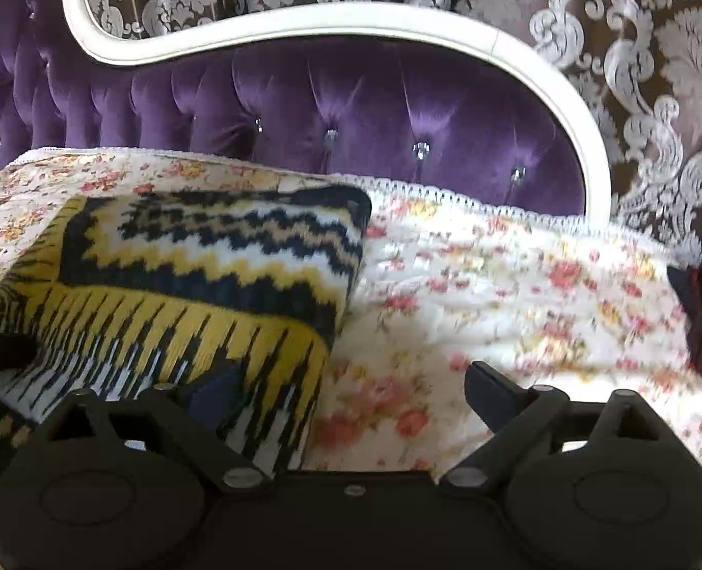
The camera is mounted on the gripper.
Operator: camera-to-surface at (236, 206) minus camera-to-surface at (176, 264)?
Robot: Around 55 mm deeper.
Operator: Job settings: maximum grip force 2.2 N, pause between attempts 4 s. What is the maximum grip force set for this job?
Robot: The maximum grip force is set to 2.2 N.
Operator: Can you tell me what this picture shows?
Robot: A robot gripper is over a bed with a flowery cover, a folded zigzag-patterned textile in yellow, black and white, and a purple tufted headboard against ornate wallpaper.
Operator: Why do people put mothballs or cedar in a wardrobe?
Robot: To keep moths away
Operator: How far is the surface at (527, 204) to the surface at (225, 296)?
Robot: That's roughly 311 mm.
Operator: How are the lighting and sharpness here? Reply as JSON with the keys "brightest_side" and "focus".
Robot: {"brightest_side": "right", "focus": "slightly soft"}
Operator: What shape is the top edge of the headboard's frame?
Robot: Curved and sweeping
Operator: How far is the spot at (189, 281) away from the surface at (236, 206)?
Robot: Around 80 mm.
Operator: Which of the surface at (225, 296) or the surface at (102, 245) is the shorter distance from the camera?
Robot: The surface at (225, 296) is nearer the lens.
